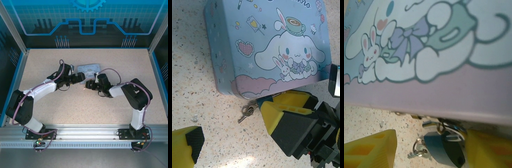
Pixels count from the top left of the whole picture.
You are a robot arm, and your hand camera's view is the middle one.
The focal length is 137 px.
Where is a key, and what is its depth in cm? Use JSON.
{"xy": [247, 112], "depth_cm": 21.1}
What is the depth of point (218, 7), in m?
0.136
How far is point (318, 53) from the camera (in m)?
0.202
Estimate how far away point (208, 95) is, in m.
0.180
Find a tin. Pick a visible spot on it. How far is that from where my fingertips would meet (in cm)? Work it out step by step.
Where the fingertips would meet: pixel (268, 133), depth ≈ 9.3 cm
Tin: pixel (260, 35), depth ≈ 14.9 cm
Forward = object depth − fingertip depth = 14.9 − 9.3 = 5.6 cm
Right of the fingertips ≈ -0.9 cm
Down from the fingertips ≈ -8.7 cm
Distance = √(forward² + right² + down²) = √(5.6² + (-0.9)² + (-8.7)²) = 10.4 cm
